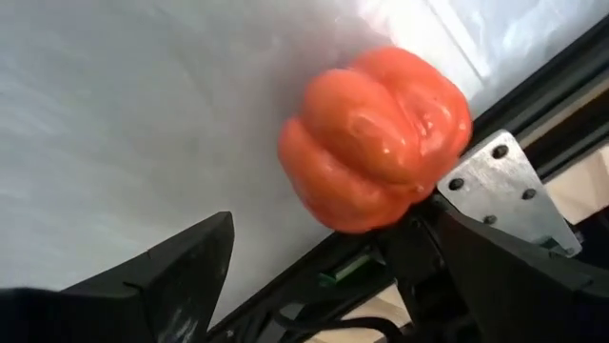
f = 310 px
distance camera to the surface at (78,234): 19.7 centimeters
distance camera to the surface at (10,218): 18.0 centimeters
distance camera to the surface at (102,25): 13.2 centimeters
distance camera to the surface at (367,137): 11.5 centimeters
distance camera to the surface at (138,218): 19.9 centimeters
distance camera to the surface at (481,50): 17.3 centimeters
